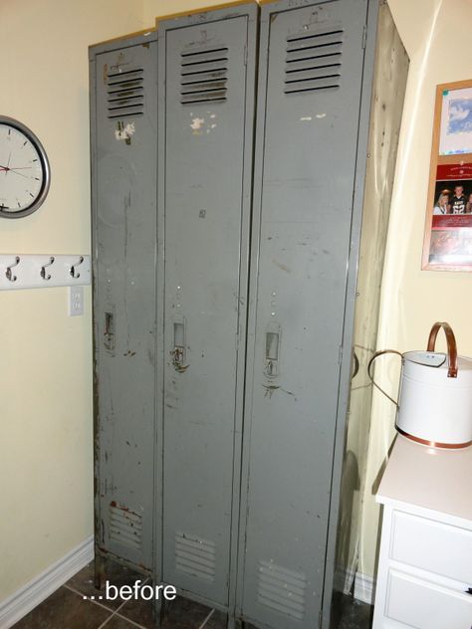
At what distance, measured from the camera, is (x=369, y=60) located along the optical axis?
1.24 meters

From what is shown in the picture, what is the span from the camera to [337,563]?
149 cm

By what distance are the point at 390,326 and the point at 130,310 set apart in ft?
3.65

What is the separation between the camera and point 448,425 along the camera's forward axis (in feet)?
4.66

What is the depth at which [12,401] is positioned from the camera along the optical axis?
5.56 feet

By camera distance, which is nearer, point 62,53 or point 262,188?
point 262,188

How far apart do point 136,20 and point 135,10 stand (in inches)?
1.8

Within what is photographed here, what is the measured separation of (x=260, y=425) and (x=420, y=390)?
579 mm

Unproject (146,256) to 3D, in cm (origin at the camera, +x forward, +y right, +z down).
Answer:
(164, -35, -23)

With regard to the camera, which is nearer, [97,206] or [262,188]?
[262,188]

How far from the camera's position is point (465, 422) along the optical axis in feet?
4.66

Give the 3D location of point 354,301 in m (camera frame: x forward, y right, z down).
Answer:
(1.33, 0.38, -0.04)

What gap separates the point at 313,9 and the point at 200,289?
3.19 ft

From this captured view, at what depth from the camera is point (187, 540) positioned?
168 cm

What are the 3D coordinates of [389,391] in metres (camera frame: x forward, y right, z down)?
(1.83, 0.68, 0.34)

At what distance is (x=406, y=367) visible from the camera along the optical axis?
150cm

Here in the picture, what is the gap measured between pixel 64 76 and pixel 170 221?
2.78 feet

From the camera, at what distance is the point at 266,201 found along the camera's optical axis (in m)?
1.42

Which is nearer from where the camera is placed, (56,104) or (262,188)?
(262,188)

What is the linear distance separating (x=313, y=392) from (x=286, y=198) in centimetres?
67

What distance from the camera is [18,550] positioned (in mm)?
1763
